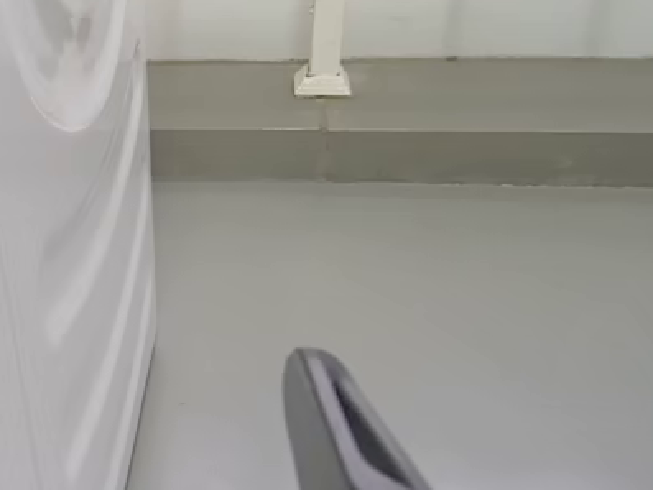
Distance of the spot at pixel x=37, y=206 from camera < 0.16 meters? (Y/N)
N
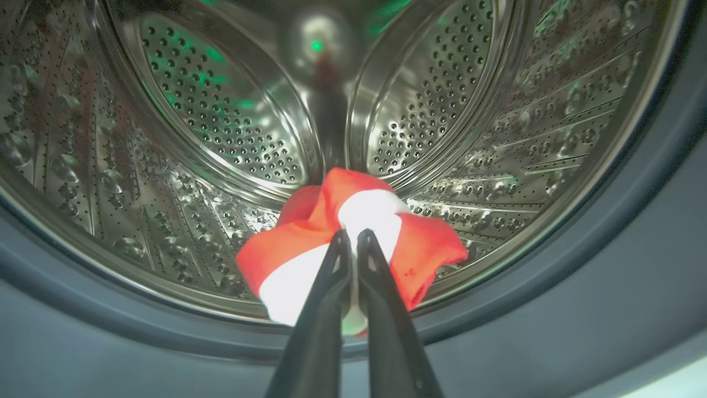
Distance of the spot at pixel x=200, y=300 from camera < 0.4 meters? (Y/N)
Y
